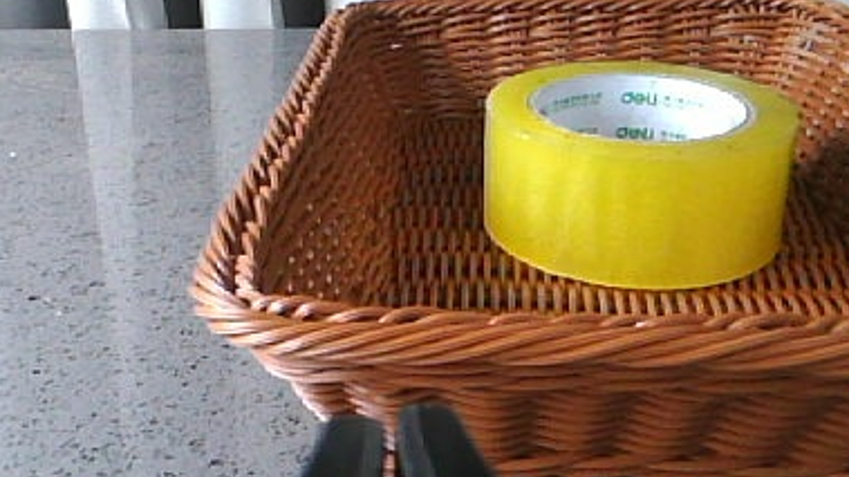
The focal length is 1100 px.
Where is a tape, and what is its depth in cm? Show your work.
Position in the image: (632, 173)
Edges: (484, 175), (787, 175)
Size in the image = 787 - 484 = 303 px
Real size ≈ 10.7 cm
Depth = focal length · real size / size in the image = 1100 · 10.7 / 303 = 38.8 cm
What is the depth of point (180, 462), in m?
0.32
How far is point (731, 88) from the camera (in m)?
0.43
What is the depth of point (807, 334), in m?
0.24
